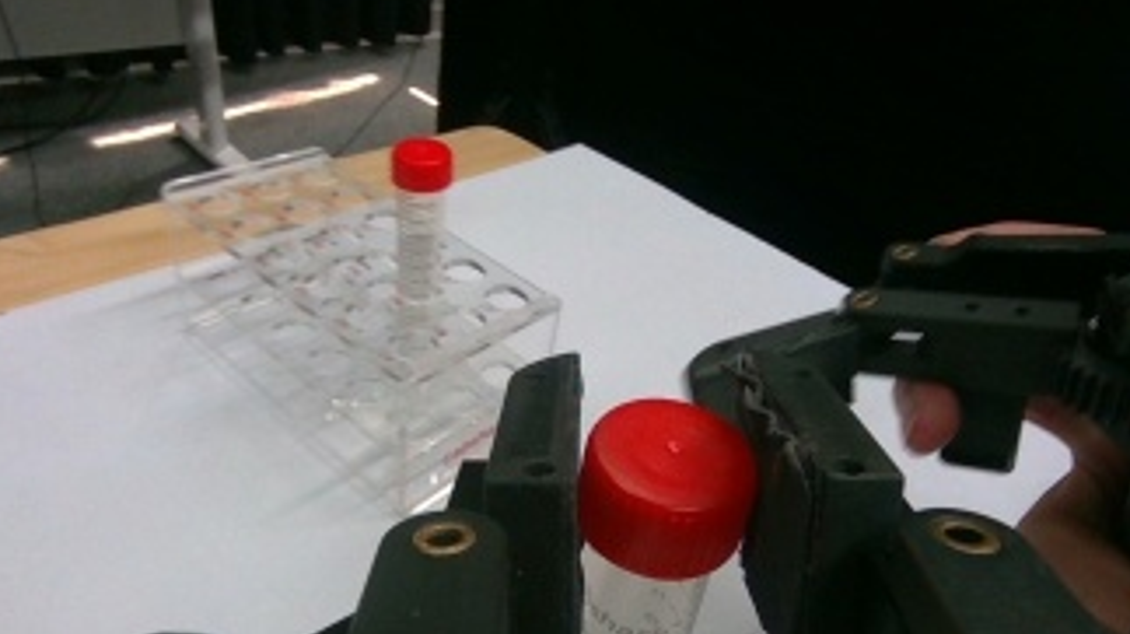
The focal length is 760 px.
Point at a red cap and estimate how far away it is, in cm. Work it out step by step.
Location: (666, 481)
Edge pixels: (645, 571), (686, 405)
Apparent size = √((686 − 645)² + (571 − 405)²) = 171 px
Actual size ≈ 2.0 cm
Depth = focal length × actual size ÷ apparent size = 760 × 2.0 ÷ 171 = 8.9 cm
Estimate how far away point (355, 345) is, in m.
0.266
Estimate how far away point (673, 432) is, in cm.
8.9
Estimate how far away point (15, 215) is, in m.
1.409
